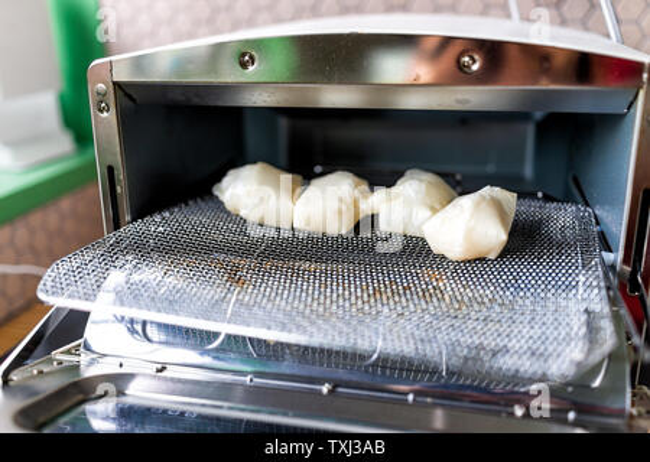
the wire mesh tray at (358,289) size along longest axis = 264 mm
the puffed white mochi at (473,225) depth value = 472 mm
the wire mesh tray at (358,289) depth (from camera) = 448 mm
